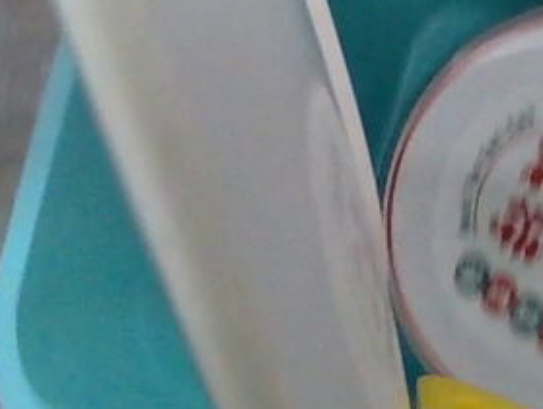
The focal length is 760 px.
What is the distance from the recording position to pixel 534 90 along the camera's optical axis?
31.4 cm

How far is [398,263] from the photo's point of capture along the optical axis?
34.1cm

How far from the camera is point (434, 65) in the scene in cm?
38.1

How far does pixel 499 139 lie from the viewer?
1.056 ft

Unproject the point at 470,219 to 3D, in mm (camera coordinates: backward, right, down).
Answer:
(-327, 87, 7)

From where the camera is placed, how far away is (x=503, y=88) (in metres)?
0.32

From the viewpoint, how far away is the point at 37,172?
11.10 inches

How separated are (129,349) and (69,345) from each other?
0.83 inches

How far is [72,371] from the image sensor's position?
0.901ft

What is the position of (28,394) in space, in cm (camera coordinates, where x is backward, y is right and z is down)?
(-26.8, -7.7, 6.0)

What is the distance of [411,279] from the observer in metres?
0.34

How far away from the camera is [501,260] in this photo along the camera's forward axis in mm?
316

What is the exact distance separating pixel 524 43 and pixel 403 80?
8.7cm

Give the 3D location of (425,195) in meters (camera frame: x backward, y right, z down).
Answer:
(-0.336, 0.069, -0.004)

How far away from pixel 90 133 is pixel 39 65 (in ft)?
1.18
